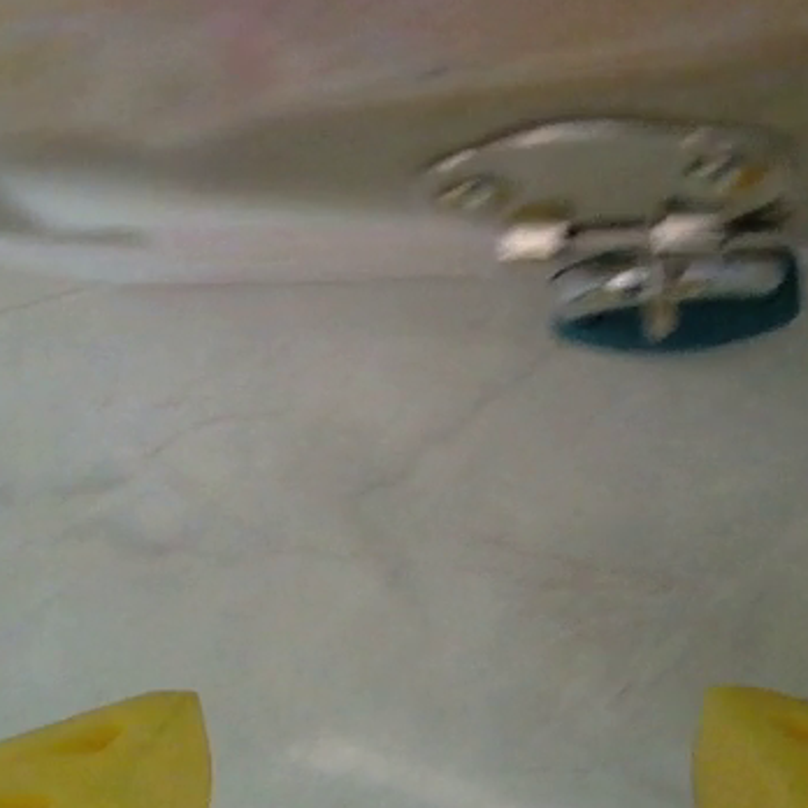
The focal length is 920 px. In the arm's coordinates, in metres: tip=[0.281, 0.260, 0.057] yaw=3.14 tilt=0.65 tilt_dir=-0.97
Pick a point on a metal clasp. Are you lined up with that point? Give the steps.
Metal clasp: at (702, 161)
Spot straight below the gripper: (567, 647)
Error right in the image ≈ 0.029 m
Error up in the image ≈ 0.050 m
Image right, in the arm's axes = (cos(yaw), sin(yaw)) = (cos(3.14), sin(3.14)) = (-1.000, 0.002)
Image up, in the arm's axes = (-sin(yaw), cos(yaw)) = (-0.002, -1.000)
Move = error right × image right + error up × image up = 0.029 × (-1.000, 0.002) + 0.050 × (-0.002, -1.000) = (-0.029, -0.050) m
Goal = tip + move = (0.281, 0.260) + (-0.029, -0.050) = (0.252, 0.210) m
Length of the move = √((-0.029)² + (-0.050)²) = 0.058 m
Lined up (within 0.02 m)? 0.058 ≥ 0.02, so no
